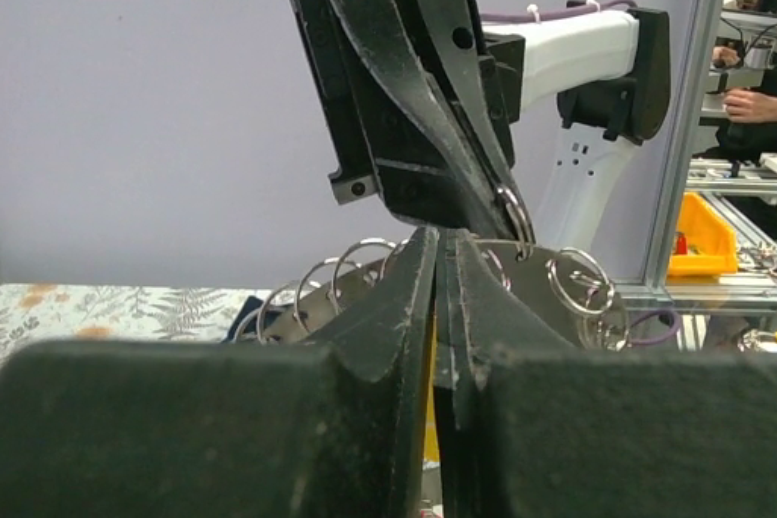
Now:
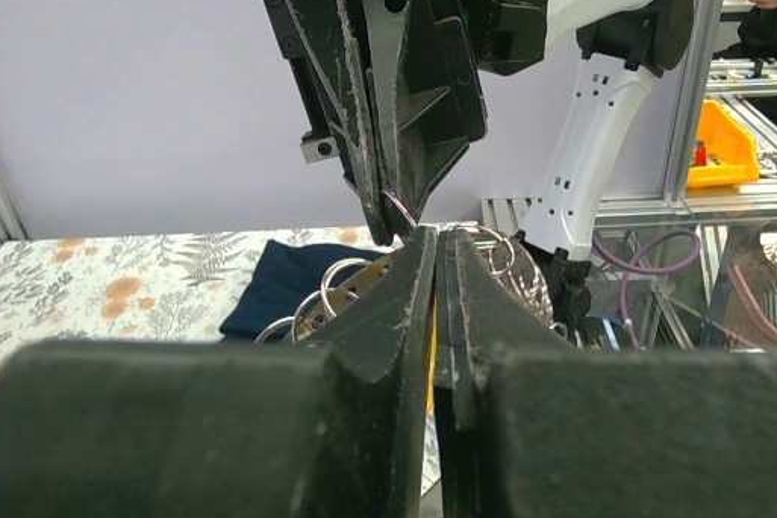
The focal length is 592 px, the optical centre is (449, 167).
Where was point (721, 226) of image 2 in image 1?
[701, 316]
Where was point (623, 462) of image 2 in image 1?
on the gripper
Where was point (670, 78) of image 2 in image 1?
[651, 163]
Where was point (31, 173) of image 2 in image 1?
[12, 214]
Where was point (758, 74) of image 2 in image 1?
[735, 175]
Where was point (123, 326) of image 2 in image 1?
hidden
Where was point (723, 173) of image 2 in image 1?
[702, 262]
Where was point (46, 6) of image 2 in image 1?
[59, 51]
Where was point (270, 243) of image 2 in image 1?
[250, 299]
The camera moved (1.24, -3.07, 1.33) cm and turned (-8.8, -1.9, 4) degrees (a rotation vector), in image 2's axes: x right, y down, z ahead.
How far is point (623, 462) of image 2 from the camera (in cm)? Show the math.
Match in image 1: it moves with the camera, so can't triangulate
Depth ~ 3.0 cm
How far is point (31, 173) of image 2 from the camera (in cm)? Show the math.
Match in image 1: (12, 214)
Lens distortion: small
Corrected for the turn = (12, 214) rotated by (8.8, 1.9, -4) degrees = (44, 152)
Parallax in y = 152 - 173 = -21 px
Pixels from centre = 152 - 167 = -15 px
Depth = (focal length * move down - pixels from centre * move ahead) / parallax = (592 * (-3.07) - (-15) * 1.33) / (-21) = (-1817.44 - (-19.95)) / (-21) = -1797.49 / (-21) = 85.6 cm
